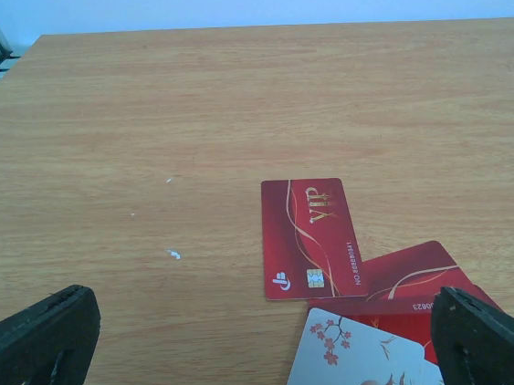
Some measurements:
**Question:** Which side edge of the image is the white card seen at (348, 362) not close to, left or right? Format: JSON
**Answer:** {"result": "left"}

**Question:** Which of the white card seen at (348, 362) or the red VIP card seen at (311, 249) survives longer if the picture is cropped upward from its bottom? Format: JSON
**Answer:** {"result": "the red VIP card"}

